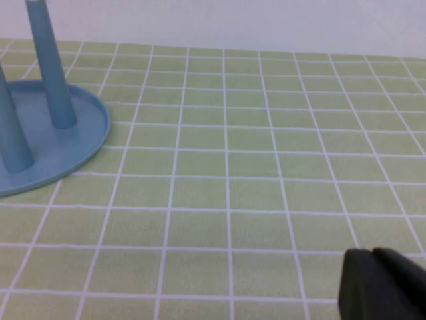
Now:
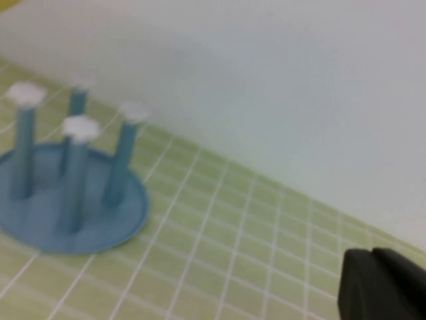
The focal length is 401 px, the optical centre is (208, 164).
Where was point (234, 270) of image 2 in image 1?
[231, 144]
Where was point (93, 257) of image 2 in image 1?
[60, 182]
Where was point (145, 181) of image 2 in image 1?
[99, 94]
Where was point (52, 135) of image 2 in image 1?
out of view
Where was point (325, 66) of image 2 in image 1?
out of view
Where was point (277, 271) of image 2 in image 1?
[280, 129]
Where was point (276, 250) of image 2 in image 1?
[273, 111]
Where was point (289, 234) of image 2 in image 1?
[282, 92]
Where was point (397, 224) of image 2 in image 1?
[398, 41]
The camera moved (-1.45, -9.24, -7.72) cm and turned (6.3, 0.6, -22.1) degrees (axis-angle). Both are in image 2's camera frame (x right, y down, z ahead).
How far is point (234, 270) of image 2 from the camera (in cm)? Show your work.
Match in image 1: (231, 144)
Lens distortion: small
With the camera's turn undone = (231, 144) rotated by (-6.3, -0.6, 22.1) degrees = (224, 196)
Shift in y = 196 - 270 = -74 px
Pixels from centre = 196 - 164 = 32 px
Depth = (focal length * move down - pixels from centre * move ahead) / shift = (401 * (-9.24) - 32 * (-7.72)) / (-74) = (-3705.24 - (-247.04)) / (-74) = -3458.2 / (-74) = 46.7 cm
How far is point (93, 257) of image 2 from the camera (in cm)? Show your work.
Match in image 1: (60, 182)
Lens distortion: small
With the camera's turn undone = (60, 182) rotated by (-6.3, -0.6, 22.1) degrees = (51, 167)
Shift in y = 167 - 257 = -90 px
Pixels from centre = 167 - 164 = 3 px
Depth = (focal length * move down - pixels from centre * move ahead) / shift = (401 * (-9.24) - 3 * (-7.72)) / (-90) = (-3705.24 - (-23.16)) / (-90) = -3682.08 / (-90) = 40.9 cm
